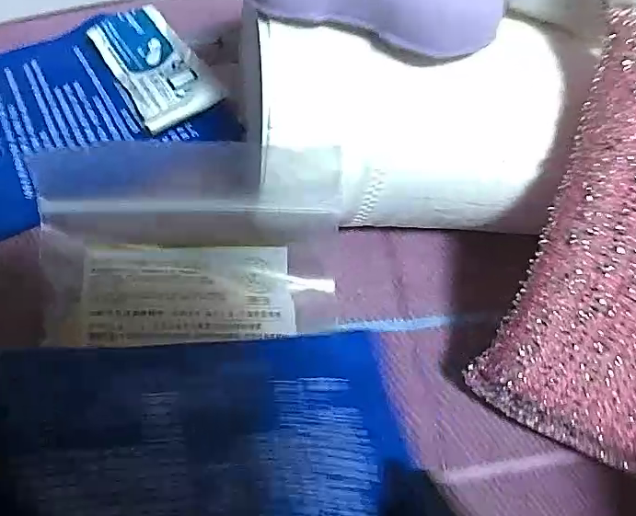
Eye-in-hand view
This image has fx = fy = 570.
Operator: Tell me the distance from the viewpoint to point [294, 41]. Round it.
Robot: 11 cm
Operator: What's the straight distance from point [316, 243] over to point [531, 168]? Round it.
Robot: 6 cm
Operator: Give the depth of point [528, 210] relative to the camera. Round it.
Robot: 14 cm
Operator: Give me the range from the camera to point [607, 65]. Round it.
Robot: 11 cm
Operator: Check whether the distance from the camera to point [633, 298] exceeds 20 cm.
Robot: No
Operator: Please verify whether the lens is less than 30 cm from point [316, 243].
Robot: Yes
